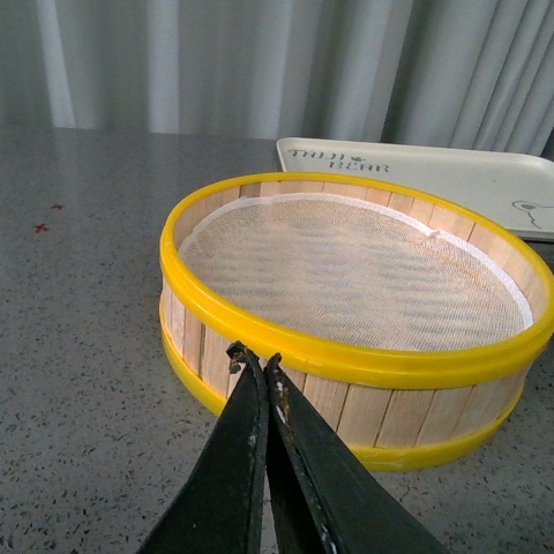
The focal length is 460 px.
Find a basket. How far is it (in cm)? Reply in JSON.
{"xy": [410, 409], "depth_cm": 19.3}
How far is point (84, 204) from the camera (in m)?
0.456
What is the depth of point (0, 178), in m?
0.513
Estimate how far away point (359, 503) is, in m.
0.062
